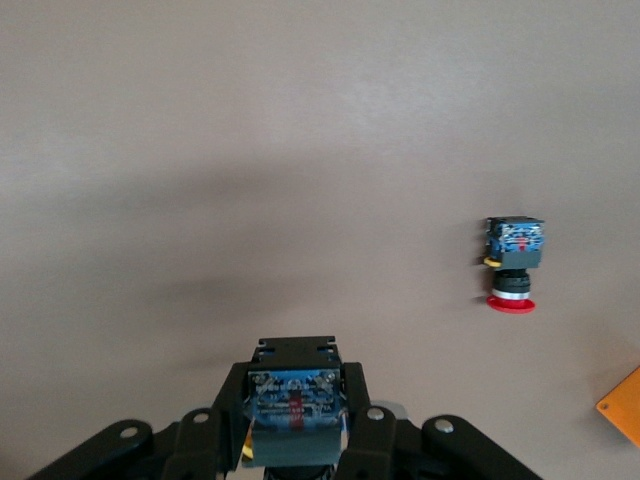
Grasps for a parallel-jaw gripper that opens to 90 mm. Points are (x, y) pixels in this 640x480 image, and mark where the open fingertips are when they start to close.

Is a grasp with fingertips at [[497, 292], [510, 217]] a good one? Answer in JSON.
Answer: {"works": false, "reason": "too_narrow"}

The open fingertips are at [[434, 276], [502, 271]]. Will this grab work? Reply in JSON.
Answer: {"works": false, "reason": "finger_hits_object"}

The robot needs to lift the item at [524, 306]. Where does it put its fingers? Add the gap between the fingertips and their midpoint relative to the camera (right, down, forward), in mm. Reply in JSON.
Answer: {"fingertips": [[462, 275], [555, 223]], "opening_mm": 87, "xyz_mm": [156, 7, 323]}

